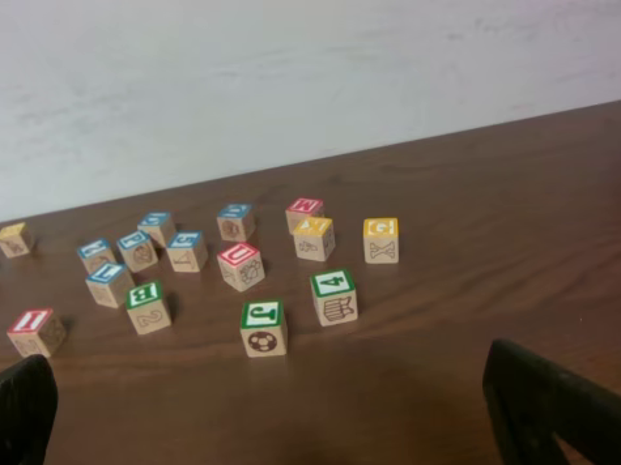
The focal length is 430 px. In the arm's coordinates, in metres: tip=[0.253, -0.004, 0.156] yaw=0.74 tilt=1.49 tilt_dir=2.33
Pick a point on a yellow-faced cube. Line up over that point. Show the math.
Yellow-faced cube: at (313, 234)
Where the gripper would land: below the image
Error right in the image ≈ 0.025 m
Error up in the image ≈ 0.281 m
Image right, in the arm's axes = (cos(yaw), sin(yaw)) = (cos(0.74), sin(0.74)) = (0.738, 0.674)
Image up, in the arm's axes = (-sin(yaw), cos(yaw)) = (-0.674, 0.738)
Move = error right · image right + error up · image up = 0.025 · (0.738, 0.674) + 0.281 · (-0.674, 0.738) = (-0.171, 0.224) m
Target = tip + move = (0.253, -0.004) + (-0.171, 0.224) = (0.082, 0.220) m
Length of the move = √((-0.171)² + 0.224²) = 0.282 m
Lined up to begin with (within 0.02 m)? 0.282 ≥ 0.02, so no
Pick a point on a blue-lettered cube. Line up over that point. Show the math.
Blue-lettered cube: at (136, 247)
Where the gripper would land: below the image
Error right in the image ≈ -0.157 m
Error up in the image ≈ 0.311 m
Image right, in the arm's axes = (cos(yaw), sin(yaw)) = (cos(0.74), sin(0.74)) = (0.738, 0.674)
Image up, in the arm's axes = (-sin(yaw), cos(yaw)) = (-0.674, 0.738)
Move = error right · image right + error up · image up = -0.157 · (0.738, 0.674) + 0.311 · (-0.674, 0.738) = (-0.325, 0.124) m
Target = tip + move = (0.253, -0.004) + (-0.325, 0.124) = (-0.072, 0.120) m
Length of the move = √((-0.325)² + 0.124²) = 0.348 m
Lined up to begin with (within 0.02 m)? 0.348 ≥ 0.02, so no
